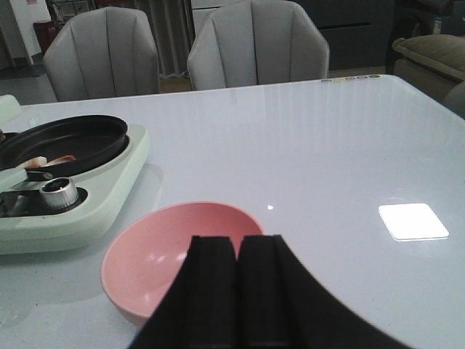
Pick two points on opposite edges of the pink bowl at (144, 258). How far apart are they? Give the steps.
Physical span ~ 13.3 cm
Edges: (108, 297), (229, 205)
Apparent span = sqrt((229 - 108)**2 + (297 - 205)**2) = 152 px
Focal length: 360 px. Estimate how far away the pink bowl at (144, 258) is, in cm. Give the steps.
Depth = focal length * physical span / apparent span = 360 * 13.3 / 152 = 31.5 cm
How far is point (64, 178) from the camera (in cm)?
38.0
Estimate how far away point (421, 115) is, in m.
0.638
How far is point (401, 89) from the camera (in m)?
0.775
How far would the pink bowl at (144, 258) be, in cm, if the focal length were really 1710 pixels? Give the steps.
Depth = focal length * physical span / apparent span = 1710 * 13.3 / 152 = 149.6 cm
